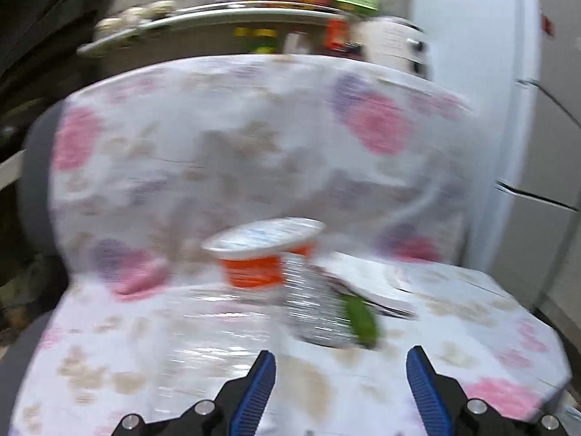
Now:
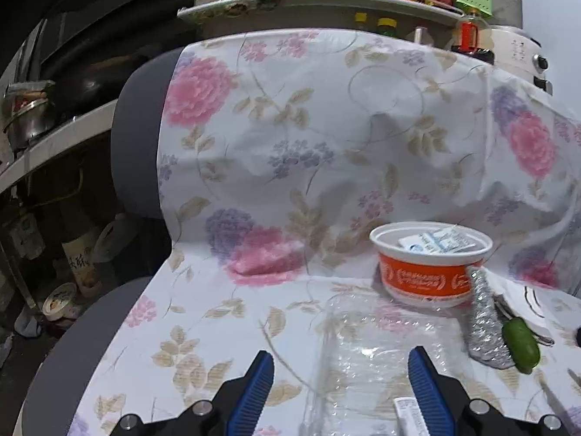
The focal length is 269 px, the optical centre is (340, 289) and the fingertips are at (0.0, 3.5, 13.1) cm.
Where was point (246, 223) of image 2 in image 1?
[120, 249]
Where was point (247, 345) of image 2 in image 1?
[119, 351]
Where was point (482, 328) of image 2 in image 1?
[300, 309]
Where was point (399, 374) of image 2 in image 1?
[225, 361]
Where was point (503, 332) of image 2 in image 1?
[341, 311]
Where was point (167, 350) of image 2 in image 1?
[68, 364]
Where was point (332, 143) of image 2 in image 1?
[173, 167]
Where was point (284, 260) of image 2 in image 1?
[153, 276]
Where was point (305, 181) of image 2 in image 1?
[157, 204]
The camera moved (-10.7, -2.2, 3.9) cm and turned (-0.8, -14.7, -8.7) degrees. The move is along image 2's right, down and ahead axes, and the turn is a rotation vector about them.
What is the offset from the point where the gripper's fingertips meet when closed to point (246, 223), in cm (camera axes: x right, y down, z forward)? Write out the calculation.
In image 1: (120, 249)
Lens distortion: too large to triangulate
Depth by eye ≈ 33.3 cm
Right of the camera ≈ -12.4 cm
Down from the camera ≈ -8.7 cm
From the fingertips = (right, down, depth) - fingertips = (-12.4, -8.7, 33.3) - (0.0, 3.5, 13.1) = (-12.4, -12.2, 20.2) cm
Is that point where the fingertips would close? no
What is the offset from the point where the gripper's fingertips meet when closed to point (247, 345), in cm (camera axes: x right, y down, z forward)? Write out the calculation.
In image 1: (119, 351)
Lens distortion: too large to triangulate
Depth by eye ≈ 25.0 cm
Right of the camera ≈ -9.2 cm
Down from the camera ≈ 5.5 cm
From the fingertips = (right, down, depth) - fingertips = (-9.2, 5.5, 25.0) - (0.0, 3.5, 13.1) = (-9.2, 2.0, 11.9) cm
Is that point where the fingertips would close? no
